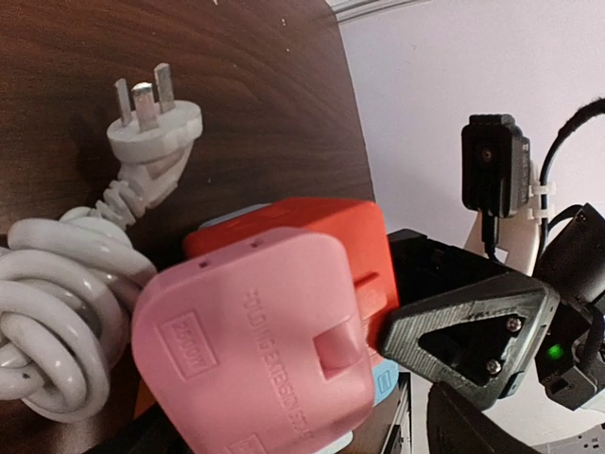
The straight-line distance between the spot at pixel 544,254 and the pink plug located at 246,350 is 21.6 centimetres.
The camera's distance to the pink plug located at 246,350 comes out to 6.2 centimetres.
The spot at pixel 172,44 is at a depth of 14.2 centimetres.
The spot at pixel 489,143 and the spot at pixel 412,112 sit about 39.4 centimetres from each other.
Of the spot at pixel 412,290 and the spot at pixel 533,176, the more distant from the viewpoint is the spot at pixel 412,290.
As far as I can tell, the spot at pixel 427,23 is 45.1 centimetres from the camera.
